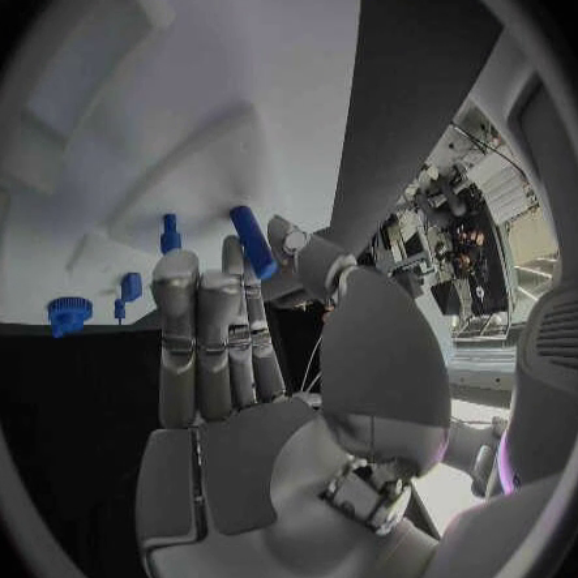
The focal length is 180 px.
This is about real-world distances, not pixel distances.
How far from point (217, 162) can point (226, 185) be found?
0.018m

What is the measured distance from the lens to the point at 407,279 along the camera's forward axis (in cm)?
126.0

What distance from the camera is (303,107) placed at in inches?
2.80

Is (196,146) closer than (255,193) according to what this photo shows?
Yes

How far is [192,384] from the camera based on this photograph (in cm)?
7.3

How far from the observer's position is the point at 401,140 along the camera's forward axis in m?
0.109

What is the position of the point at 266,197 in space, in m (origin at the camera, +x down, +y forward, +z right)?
(-0.056, 0.127, -0.017)

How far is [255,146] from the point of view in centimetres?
8.2

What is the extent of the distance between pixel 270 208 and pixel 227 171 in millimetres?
56

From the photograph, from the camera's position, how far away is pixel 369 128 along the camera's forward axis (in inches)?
3.80

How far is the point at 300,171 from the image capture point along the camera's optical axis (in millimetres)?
115

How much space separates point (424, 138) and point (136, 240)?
0.243 m

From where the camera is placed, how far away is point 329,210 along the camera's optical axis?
0.601ft

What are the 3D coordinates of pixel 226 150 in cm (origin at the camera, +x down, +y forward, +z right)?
(-5.7, 7.6, -3.2)

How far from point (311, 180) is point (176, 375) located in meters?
0.136

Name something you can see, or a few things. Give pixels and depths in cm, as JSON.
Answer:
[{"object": "blue cylindrical peg", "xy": [252, 240], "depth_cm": 11.0}]

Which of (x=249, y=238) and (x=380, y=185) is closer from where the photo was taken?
(x=249, y=238)

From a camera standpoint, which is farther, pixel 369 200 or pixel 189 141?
pixel 369 200
